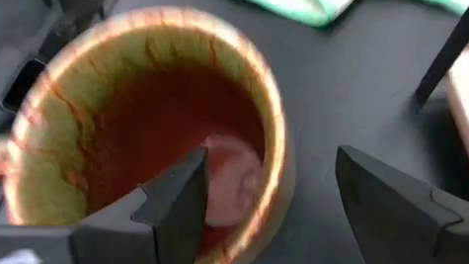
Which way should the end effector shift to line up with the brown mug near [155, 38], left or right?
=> Left.
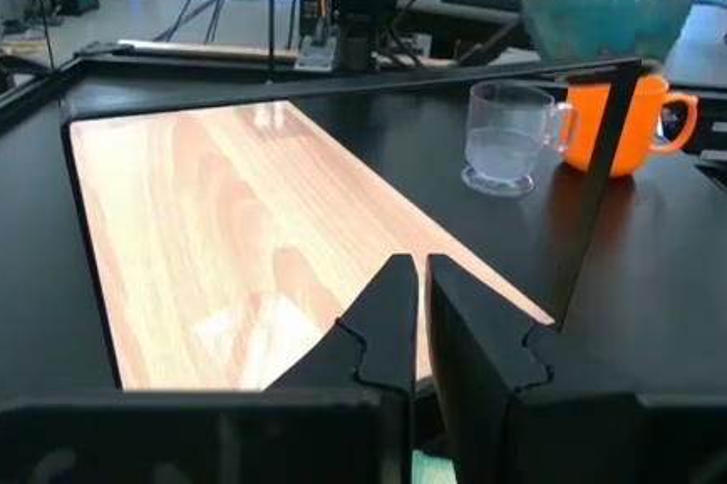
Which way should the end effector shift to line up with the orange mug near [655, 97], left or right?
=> Right.
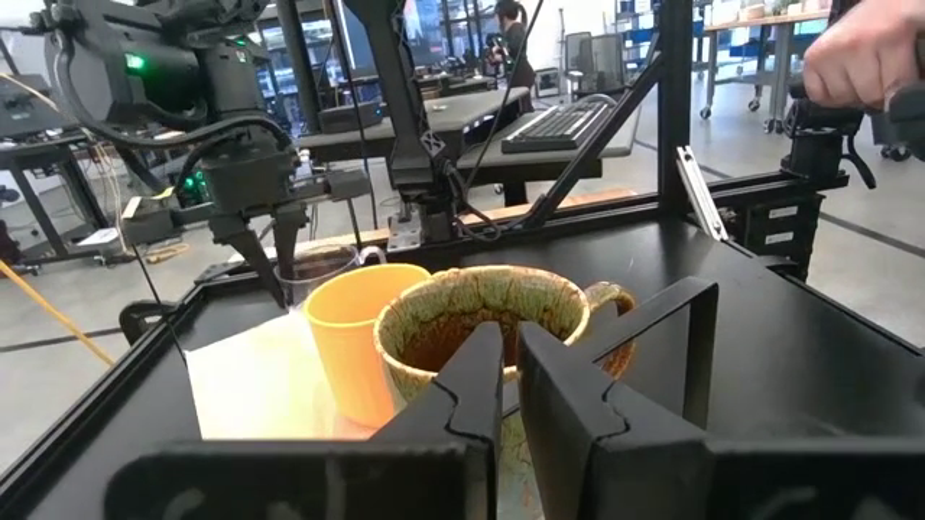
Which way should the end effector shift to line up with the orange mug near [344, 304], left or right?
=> Left.
